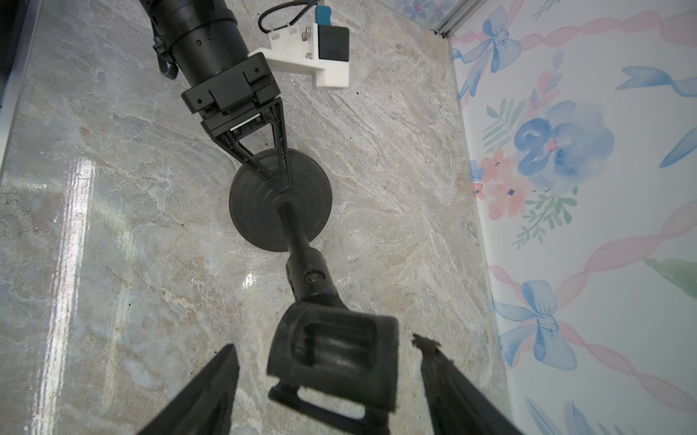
Quick one: fingertip distance to the disc at <255, 200>? Answer: From the fingertips, the distance to the disc at <255, 200> comes to 18.8 cm.
